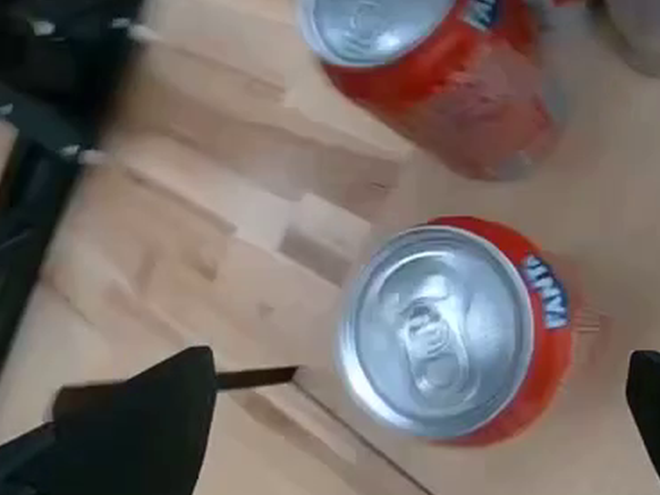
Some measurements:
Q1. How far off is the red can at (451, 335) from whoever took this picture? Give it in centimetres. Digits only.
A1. 15

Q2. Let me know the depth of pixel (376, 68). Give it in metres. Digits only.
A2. 0.17

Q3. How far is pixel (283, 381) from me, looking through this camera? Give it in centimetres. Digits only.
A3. 31

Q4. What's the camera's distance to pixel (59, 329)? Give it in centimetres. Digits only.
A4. 50

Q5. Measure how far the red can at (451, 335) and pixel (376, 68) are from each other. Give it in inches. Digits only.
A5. 3

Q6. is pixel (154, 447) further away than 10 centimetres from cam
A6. No

